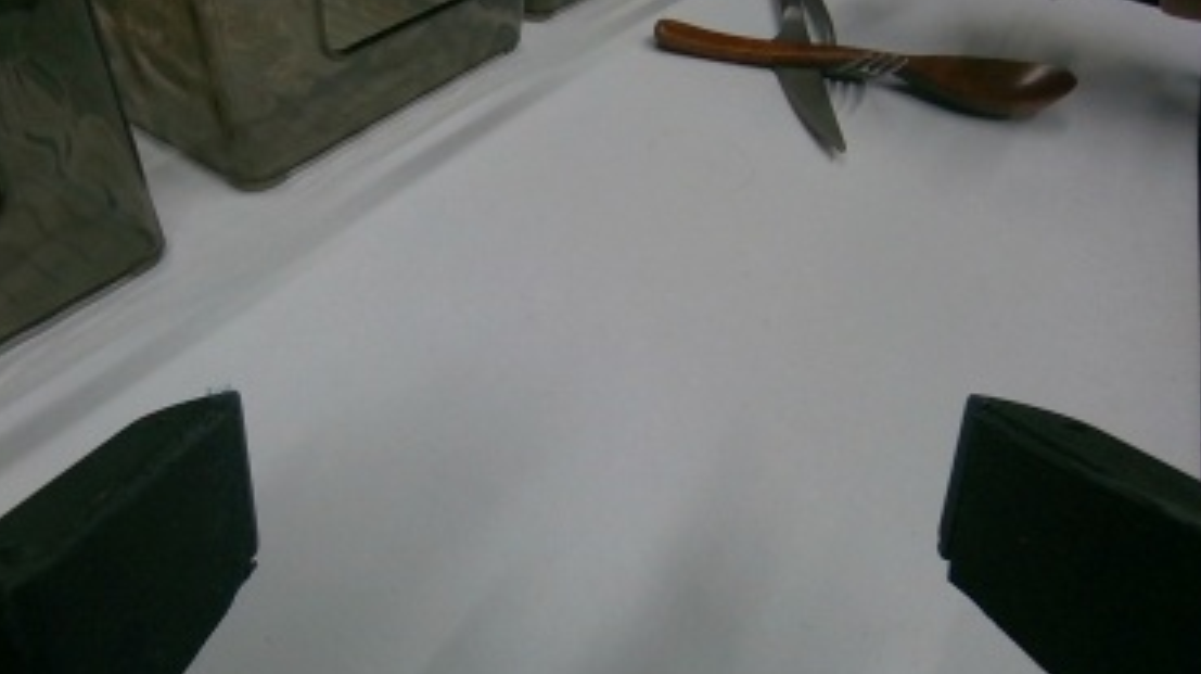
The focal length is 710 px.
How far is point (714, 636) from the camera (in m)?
0.14
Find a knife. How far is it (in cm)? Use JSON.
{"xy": [805, 86], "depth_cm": 30.3}
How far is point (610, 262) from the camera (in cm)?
21.7
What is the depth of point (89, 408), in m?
0.16
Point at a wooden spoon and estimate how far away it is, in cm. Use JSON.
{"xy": [987, 86], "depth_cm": 30.3}
